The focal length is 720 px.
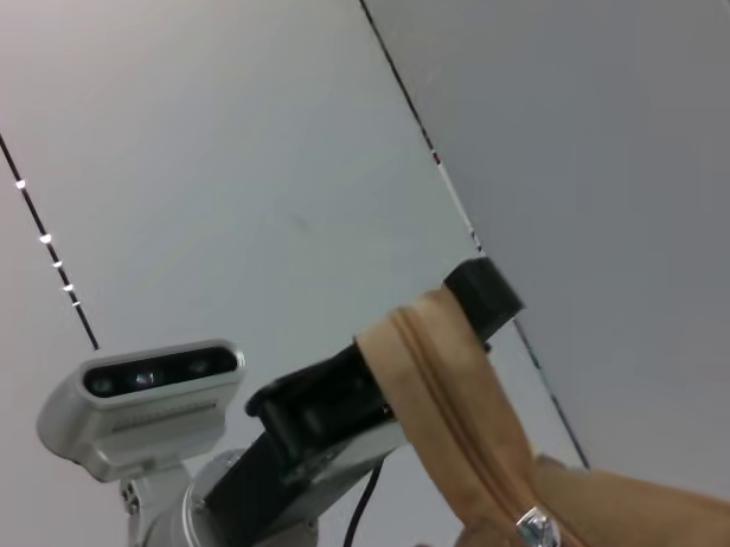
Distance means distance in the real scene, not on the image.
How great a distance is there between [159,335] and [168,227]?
0.356ft

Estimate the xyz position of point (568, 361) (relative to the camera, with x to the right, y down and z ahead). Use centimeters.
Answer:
(22.2, 9.6, 78.3)

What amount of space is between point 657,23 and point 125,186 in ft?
1.644

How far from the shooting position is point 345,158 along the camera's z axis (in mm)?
787

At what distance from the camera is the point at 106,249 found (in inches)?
27.86

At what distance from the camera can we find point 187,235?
0.730 metres

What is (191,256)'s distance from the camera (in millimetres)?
728

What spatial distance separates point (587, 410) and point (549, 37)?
40.1cm

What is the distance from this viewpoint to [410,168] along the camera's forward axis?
807 mm

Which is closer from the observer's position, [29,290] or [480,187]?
[29,290]

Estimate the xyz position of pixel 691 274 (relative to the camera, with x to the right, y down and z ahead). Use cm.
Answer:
(28.1, 0.1, 61.9)

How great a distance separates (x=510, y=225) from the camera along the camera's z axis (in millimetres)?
770

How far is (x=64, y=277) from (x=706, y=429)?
62.8 cm

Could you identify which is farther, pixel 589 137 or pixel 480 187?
pixel 480 187

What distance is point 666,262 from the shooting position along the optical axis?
0.635 metres

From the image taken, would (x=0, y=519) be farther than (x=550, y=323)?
No

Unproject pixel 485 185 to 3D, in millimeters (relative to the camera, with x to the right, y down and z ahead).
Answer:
(130, -95, 774)

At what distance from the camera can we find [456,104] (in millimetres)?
759

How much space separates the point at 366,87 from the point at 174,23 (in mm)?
212

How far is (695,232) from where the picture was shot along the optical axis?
0.596 metres

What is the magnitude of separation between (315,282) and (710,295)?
0.376 meters
